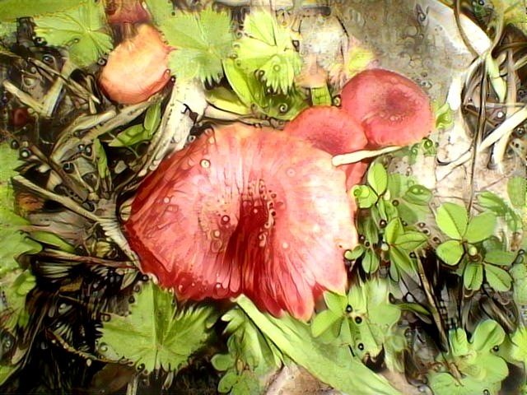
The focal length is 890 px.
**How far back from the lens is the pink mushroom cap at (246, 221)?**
0.241 m.

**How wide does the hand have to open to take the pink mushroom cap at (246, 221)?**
0.060 m.

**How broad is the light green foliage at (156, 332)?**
0.031 m.

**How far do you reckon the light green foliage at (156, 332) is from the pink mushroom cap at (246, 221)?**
0.038 m.

